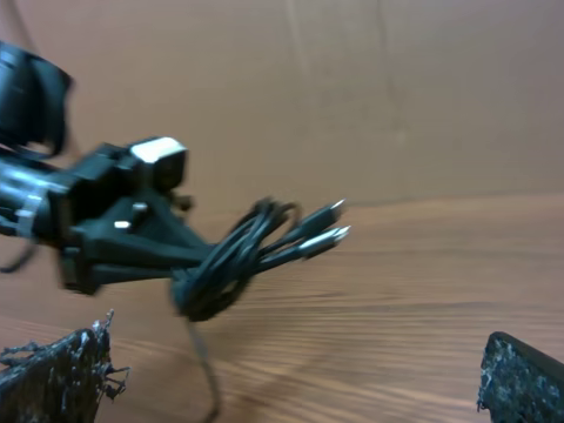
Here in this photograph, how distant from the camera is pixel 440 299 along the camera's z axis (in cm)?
39.6

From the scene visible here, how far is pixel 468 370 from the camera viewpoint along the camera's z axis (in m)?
0.308

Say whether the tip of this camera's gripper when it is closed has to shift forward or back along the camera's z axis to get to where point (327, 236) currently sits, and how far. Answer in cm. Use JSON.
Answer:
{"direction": "forward", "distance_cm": 12.6}

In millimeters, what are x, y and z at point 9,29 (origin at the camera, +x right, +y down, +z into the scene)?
(-670, -448, 962)

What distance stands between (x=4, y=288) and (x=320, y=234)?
2.779 ft

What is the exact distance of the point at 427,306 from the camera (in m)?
0.392

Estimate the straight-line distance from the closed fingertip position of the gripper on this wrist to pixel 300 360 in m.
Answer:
0.302

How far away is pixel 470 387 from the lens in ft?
0.964

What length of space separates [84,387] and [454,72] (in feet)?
1.897

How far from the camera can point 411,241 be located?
0.516 m

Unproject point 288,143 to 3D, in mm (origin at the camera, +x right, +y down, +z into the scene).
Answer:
(12, -125, 704)

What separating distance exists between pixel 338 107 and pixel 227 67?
225mm

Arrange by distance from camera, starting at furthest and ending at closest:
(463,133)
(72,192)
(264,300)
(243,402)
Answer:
(463,133) → (264,300) → (243,402) → (72,192)

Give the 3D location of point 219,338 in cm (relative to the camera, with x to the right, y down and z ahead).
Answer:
(-7.2, 14.8, 44.6)

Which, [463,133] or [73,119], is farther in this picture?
[73,119]

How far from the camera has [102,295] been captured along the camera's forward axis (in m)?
0.640

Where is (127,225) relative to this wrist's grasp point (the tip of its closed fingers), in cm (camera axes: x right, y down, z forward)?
(-10.9, -2.5, 16.9)

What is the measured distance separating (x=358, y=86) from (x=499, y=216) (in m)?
0.286

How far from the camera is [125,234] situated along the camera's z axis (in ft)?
0.845

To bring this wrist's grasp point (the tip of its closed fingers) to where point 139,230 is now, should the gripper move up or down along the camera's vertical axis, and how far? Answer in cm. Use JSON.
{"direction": "up", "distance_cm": 2.1}

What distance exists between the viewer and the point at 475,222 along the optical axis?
51.3cm

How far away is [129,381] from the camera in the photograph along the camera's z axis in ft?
1.386

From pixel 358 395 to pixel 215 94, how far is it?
0.595 metres

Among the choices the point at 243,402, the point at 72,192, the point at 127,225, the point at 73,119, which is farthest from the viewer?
the point at 73,119

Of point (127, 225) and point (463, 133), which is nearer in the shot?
point (127, 225)

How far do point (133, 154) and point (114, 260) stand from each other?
0.096 meters

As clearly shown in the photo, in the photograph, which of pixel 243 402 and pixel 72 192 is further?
pixel 243 402
